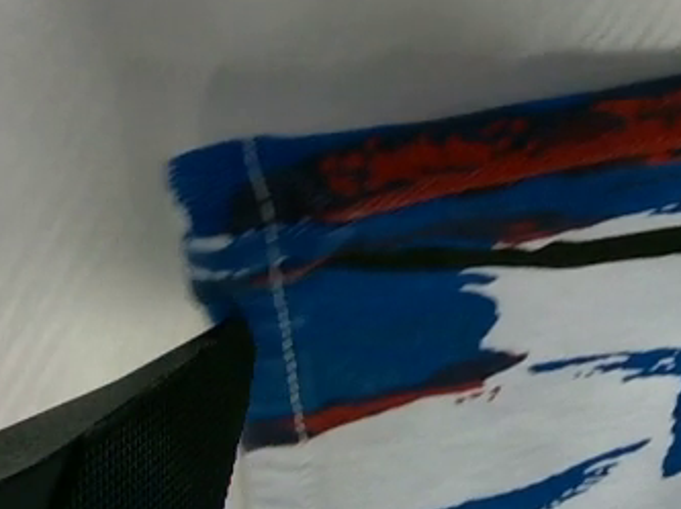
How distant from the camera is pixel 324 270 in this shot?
0.158 m

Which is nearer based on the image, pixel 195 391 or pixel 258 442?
pixel 195 391

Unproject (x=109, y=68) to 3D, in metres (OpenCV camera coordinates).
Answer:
(-0.037, -0.030, 0.137)

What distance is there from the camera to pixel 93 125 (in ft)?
0.469

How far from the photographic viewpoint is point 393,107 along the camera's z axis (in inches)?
5.79

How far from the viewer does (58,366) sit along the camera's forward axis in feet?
0.565

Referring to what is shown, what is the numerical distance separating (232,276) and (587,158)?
0.072 meters

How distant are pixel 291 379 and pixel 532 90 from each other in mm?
78

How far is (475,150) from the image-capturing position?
14.9 cm

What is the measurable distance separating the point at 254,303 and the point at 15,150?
0.162ft

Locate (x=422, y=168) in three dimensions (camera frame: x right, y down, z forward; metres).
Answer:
(0.015, -0.016, 0.149)

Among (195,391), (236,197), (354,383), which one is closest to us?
(195,391)

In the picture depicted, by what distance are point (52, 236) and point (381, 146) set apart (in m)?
0.062

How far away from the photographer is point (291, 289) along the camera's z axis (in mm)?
160

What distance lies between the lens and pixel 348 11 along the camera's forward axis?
0.136 metres

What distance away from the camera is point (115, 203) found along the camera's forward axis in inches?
5.99

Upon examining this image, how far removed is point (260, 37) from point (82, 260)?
0.055 meters

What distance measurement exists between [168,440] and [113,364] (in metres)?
0.063

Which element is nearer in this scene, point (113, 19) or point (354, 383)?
point (113, 19)

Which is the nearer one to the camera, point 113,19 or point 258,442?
point 113,19

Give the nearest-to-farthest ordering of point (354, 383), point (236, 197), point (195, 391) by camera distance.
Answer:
point (195, 391), point (236, 197), point (354, 383)

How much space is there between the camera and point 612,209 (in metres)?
0.161

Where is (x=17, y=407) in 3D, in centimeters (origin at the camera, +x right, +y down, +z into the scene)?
(-6.5, 3.1, 17.7)
